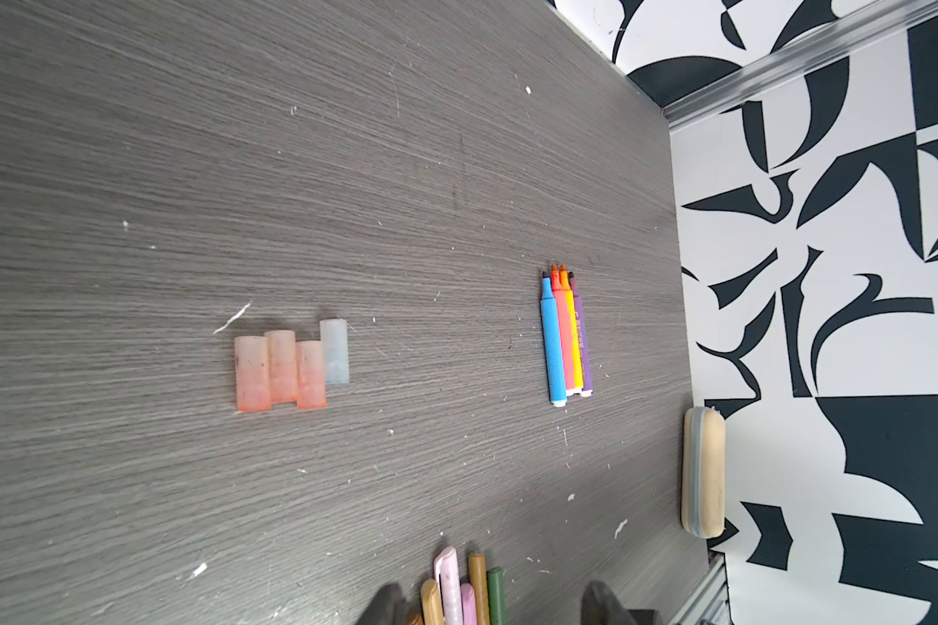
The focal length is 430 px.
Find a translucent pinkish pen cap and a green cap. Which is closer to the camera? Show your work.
Translucent pinkish pen cap: at (251, 344), depth: about 22.0 cm
Green cap: at (497, 572), depth: about 33.1 cm
Depths: 22.0 < 33.1
Closer to the camera: translucent pinkish pen cap
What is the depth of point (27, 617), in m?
0.166
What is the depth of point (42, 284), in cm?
17.6
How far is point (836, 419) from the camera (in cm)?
63.8
